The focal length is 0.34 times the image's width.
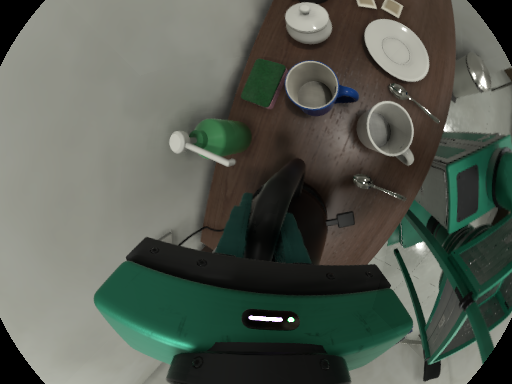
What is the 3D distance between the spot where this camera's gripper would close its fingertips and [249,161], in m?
0.193

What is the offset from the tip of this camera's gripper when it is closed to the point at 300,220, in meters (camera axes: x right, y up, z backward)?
(0.048, -0.021, 0.000)

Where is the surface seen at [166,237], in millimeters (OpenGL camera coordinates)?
(-209, -106, -355)

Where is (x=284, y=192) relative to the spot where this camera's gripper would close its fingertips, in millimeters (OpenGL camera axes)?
(13, 14, 86)

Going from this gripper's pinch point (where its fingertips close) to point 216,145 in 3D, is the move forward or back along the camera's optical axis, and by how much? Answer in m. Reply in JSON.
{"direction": "forward", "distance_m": 0.056}

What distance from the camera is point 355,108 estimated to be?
10.31 inches

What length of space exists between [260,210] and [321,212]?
17.5 centimetres

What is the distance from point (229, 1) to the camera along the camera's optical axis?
167 millimetres

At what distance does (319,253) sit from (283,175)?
12.9 cm

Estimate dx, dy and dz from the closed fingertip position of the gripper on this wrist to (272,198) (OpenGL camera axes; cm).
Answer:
(0.4, 1.0, 9.0)

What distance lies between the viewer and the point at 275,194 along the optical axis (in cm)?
11.9

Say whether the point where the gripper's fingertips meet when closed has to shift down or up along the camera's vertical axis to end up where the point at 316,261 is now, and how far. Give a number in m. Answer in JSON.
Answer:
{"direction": "down", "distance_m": 0.069}

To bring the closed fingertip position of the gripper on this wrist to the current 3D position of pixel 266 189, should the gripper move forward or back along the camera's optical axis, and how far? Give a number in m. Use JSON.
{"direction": "back", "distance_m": 0.084}

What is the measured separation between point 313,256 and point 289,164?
0.356ft

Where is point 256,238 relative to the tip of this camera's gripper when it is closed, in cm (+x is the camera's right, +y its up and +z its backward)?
(-0.7, -1.8, 9.1)

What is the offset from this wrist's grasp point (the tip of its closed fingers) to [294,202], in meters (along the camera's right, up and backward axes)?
(0.047, 0.000, -0.030)

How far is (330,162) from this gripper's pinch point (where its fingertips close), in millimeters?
191

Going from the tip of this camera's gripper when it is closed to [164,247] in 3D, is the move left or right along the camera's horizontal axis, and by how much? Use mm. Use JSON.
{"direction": "left", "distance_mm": 51}

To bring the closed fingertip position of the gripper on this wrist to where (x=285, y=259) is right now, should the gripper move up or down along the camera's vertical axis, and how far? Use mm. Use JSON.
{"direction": "down", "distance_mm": 25}

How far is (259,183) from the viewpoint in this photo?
0.388 m
